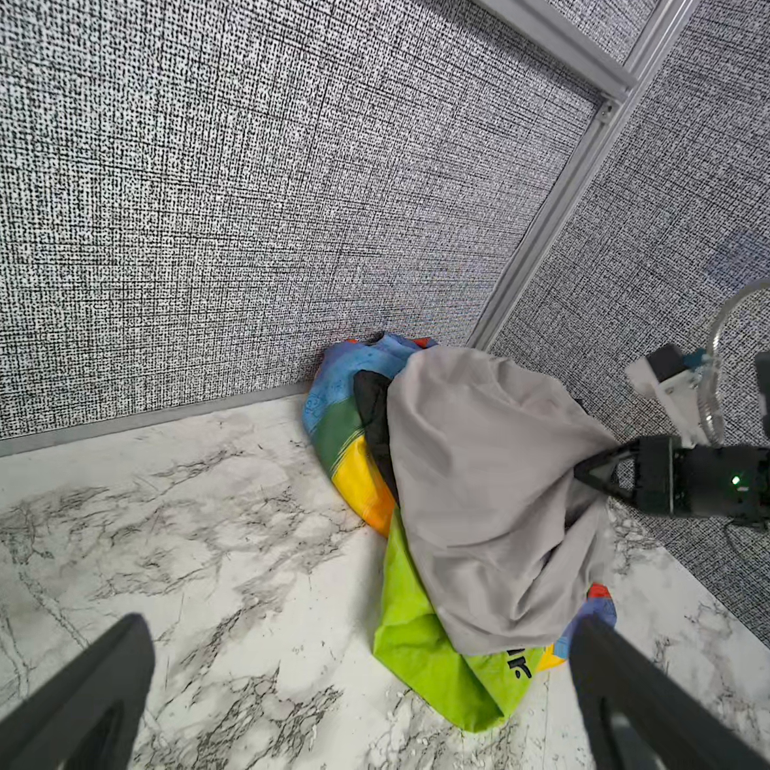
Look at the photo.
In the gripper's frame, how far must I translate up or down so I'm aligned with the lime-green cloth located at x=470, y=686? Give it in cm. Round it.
Down by 32 cm.

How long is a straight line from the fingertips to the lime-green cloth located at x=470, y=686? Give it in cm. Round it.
~38 cm.

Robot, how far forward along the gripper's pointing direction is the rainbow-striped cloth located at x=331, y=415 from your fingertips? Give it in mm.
~407 mm.

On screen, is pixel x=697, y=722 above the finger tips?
No.

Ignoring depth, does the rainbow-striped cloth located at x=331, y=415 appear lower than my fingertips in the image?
No.

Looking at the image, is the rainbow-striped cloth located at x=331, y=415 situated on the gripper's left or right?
Left.

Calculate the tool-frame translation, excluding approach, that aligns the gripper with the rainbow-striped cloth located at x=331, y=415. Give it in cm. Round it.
Left by 3 cm, down by 18 cm.

